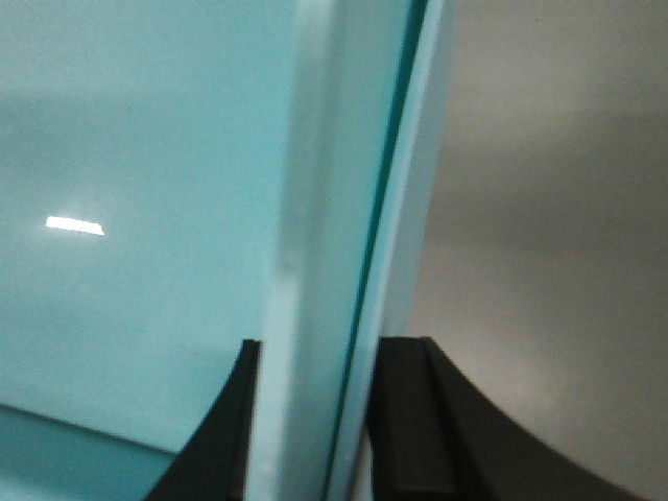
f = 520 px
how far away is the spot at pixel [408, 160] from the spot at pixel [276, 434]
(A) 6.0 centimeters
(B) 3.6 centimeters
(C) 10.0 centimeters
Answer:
(A)
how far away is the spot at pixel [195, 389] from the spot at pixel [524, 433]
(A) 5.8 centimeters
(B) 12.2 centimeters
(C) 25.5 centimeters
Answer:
(B)
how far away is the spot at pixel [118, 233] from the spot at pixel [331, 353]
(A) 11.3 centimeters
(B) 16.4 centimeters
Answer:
(A)
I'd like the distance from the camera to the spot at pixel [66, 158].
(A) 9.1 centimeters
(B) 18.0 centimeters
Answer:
(B)
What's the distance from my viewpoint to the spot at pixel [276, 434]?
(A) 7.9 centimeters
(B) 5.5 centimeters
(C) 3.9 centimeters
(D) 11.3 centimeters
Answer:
(A)
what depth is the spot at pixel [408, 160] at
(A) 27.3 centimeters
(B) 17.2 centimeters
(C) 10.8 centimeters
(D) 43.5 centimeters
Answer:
(C)
